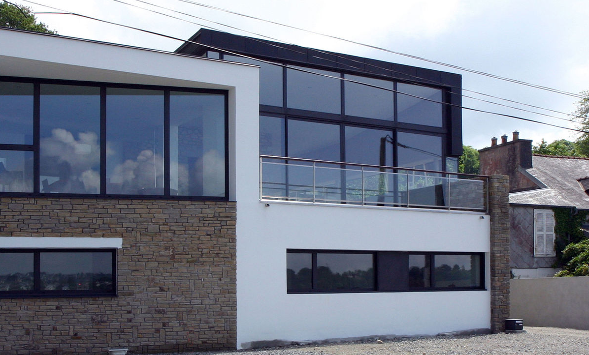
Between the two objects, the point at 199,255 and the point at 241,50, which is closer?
the point at 199,255

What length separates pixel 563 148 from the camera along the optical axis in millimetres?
53964

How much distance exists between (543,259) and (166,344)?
17.7 m

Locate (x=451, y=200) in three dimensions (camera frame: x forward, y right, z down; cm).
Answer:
(1592, 380, 56)

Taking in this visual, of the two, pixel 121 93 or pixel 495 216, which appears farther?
pixel 495 216

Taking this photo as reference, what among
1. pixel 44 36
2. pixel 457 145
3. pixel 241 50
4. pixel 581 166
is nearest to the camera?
pixel 44 36

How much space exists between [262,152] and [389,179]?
3.05 m

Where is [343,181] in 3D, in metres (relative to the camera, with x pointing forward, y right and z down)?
(14.69, 1.09, 0.08)

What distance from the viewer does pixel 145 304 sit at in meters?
12.1

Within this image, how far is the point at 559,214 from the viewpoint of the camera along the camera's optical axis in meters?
25.8

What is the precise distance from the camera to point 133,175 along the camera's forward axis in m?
12.4

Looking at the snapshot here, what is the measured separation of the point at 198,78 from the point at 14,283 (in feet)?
16.5

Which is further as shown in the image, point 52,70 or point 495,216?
point 495,216

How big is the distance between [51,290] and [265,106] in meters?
6.39

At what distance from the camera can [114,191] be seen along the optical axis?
12228 millimetres

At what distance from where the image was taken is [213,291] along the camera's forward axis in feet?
41.5

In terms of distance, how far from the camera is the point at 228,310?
12763 mm

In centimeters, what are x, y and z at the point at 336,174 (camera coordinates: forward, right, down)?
(1460, 92, -8)

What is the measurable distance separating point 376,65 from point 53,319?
399 inches

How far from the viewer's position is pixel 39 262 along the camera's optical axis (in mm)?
11659

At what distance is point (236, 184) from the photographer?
13.0 metres

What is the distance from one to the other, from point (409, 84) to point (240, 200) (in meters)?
7.16

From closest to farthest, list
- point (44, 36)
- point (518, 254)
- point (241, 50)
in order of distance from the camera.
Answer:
point (44, 36), point (241, 50), point (518, 254)
